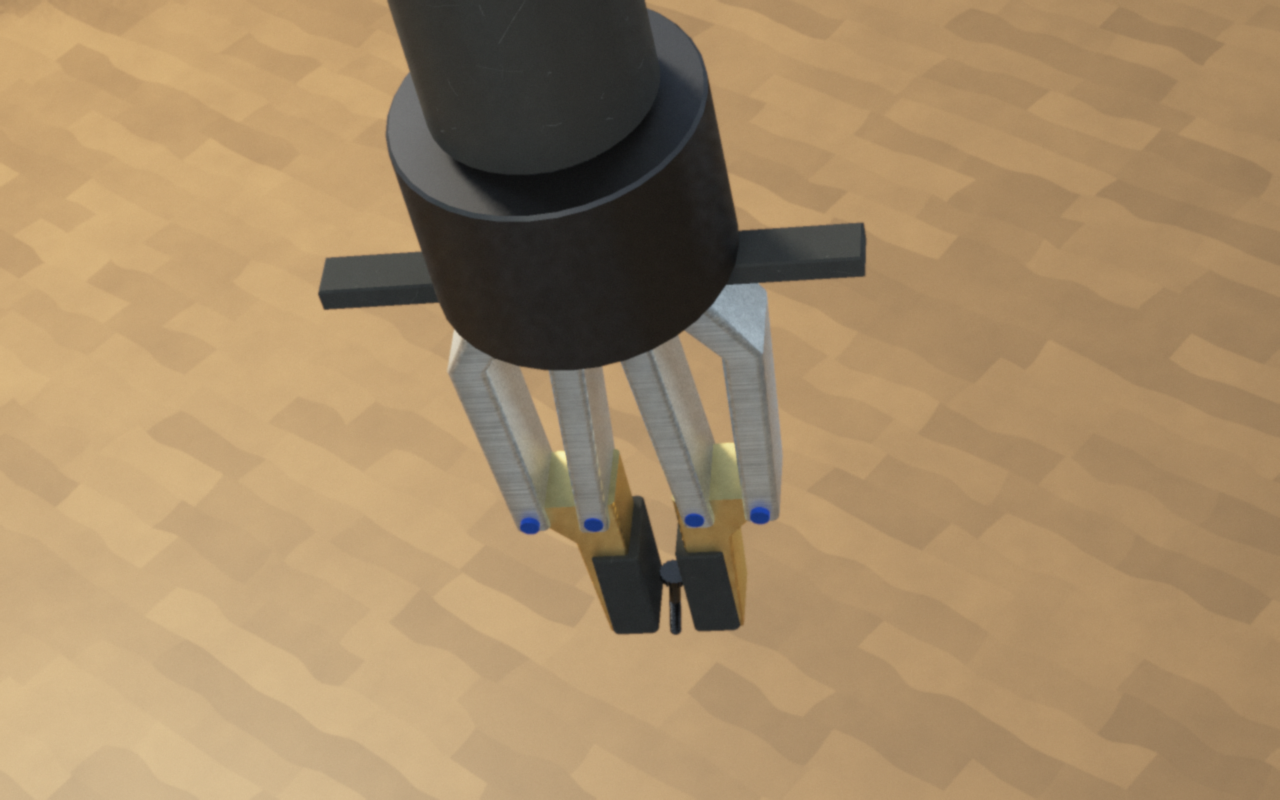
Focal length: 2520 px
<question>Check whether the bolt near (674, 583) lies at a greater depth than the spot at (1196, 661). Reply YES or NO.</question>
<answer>NO</answer>
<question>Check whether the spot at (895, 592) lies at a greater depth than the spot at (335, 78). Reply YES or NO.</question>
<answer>NO</answer>
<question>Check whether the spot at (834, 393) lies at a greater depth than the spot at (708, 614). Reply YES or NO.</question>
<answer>YES</answer>
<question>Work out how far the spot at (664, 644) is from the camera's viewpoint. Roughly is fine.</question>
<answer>1.6 m</answer>
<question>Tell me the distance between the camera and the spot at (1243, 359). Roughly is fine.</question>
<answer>1.7 m</answer>
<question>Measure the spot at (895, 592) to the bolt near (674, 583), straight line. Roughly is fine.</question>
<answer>1.1 m</answer>
